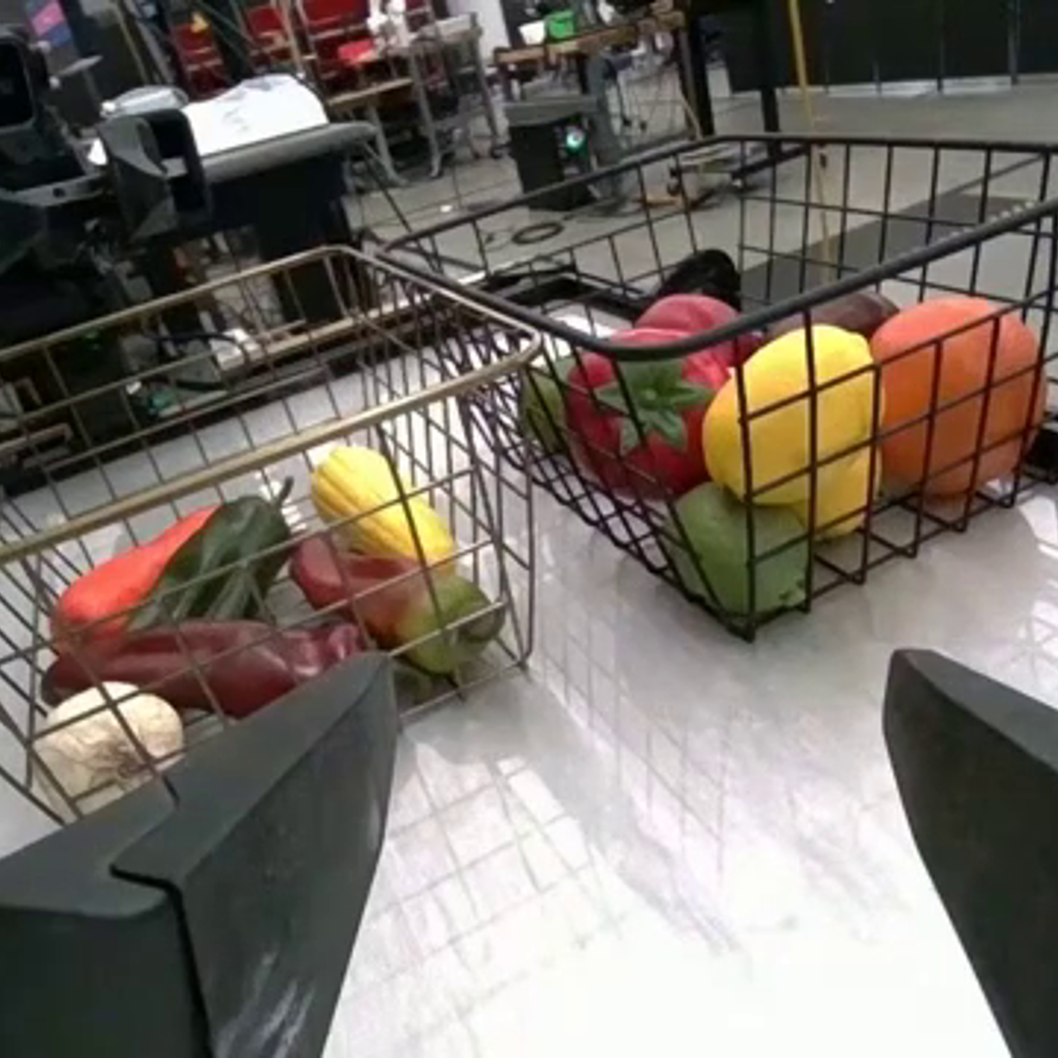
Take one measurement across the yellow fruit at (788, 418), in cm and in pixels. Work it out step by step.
True size ~ 6.6 cm
Edge pixels: (712, 472), (871, 360)
Size in the image = sqrt((871 - 712)**2 + (472 - 360)**2) = 194 px
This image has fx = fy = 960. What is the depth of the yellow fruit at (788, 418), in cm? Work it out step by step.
Depth = focal length * true size / size in the image = 960 * 6.6 / 194 = 32.7 cm
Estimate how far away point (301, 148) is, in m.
1.121
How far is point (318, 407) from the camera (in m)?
0.708
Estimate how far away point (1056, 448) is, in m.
0.398
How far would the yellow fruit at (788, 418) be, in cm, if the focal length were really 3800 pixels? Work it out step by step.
Depth = focal length * true size / size in the image = 3800 * 6.6 / 194 = 129.3 cm
